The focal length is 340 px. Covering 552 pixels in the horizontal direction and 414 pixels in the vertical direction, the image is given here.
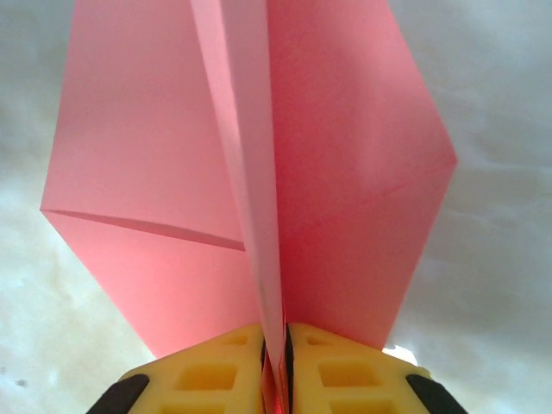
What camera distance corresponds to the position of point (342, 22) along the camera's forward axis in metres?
0.084

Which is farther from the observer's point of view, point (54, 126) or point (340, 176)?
point (54, 126)

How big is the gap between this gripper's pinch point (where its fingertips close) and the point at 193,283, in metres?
0.030

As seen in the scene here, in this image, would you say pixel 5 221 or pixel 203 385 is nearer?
pixel 203 385

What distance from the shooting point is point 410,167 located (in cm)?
8.8

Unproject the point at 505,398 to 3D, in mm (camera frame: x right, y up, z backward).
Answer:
(65, -53, -95)

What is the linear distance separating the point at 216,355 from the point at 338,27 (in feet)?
0.272

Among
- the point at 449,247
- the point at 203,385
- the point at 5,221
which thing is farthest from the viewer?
the point at 5,221

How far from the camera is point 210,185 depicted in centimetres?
9.6

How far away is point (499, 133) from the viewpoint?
0.271 feet

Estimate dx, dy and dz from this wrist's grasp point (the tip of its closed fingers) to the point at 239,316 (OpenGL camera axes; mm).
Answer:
(-12, 3, -8)

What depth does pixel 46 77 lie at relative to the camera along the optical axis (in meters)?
0.108

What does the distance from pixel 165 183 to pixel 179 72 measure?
0.101 ft

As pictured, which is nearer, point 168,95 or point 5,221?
point 168,95

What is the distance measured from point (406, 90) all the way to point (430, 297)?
0.056 m

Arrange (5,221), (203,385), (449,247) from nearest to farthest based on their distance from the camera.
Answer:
1. (203,385)
2. (449,247)
3. (5,221)

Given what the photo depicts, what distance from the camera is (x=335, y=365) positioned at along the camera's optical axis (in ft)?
0.231

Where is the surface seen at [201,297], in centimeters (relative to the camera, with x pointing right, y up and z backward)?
(-2.3, -2.6, -10.2)

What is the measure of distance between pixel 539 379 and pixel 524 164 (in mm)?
59

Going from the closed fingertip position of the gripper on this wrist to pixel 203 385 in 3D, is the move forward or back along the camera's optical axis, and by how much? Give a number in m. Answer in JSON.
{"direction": "back", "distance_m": 0.023}

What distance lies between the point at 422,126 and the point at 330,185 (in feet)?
0.090

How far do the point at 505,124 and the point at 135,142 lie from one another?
3.82 inches

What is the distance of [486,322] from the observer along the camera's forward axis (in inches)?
3.64

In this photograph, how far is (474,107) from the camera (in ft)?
0.272

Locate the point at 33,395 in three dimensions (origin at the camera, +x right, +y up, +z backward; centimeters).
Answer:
(-10.0, -7.6, -13.8)

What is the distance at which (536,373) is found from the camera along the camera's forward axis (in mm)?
92

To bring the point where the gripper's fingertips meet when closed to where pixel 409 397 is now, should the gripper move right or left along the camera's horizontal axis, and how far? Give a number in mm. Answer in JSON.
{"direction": "right", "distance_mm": 22}
